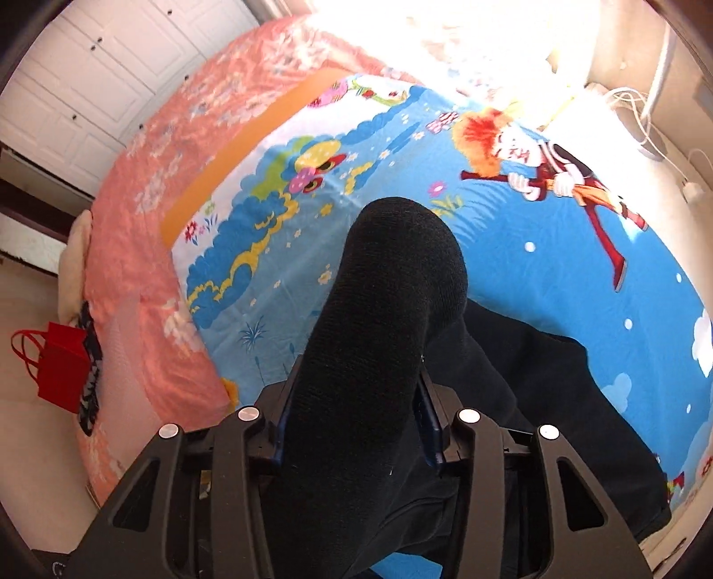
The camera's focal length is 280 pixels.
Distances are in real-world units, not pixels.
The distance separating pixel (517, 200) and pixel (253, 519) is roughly 37.1 cm.
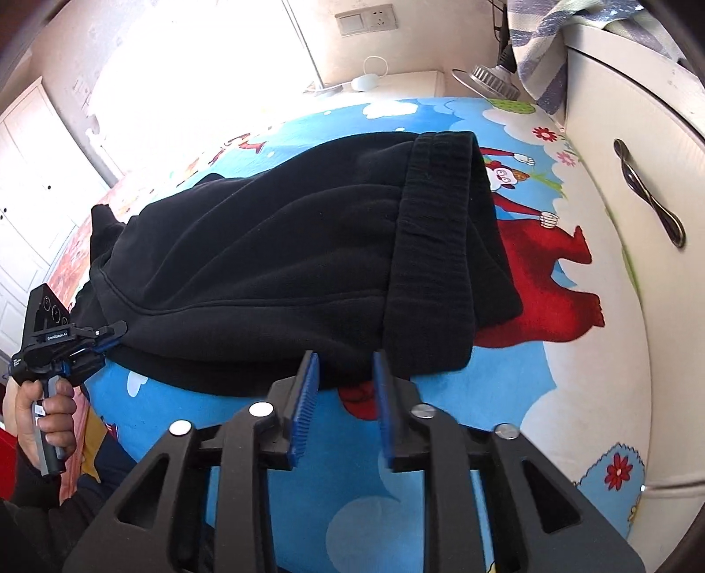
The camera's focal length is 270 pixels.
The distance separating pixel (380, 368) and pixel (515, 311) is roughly 10.5 cm.
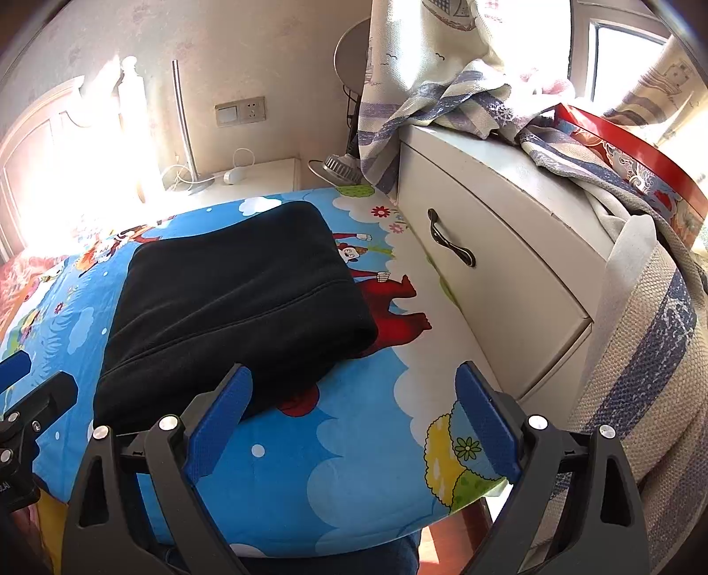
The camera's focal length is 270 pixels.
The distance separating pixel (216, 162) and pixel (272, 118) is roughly 25.8 cm.
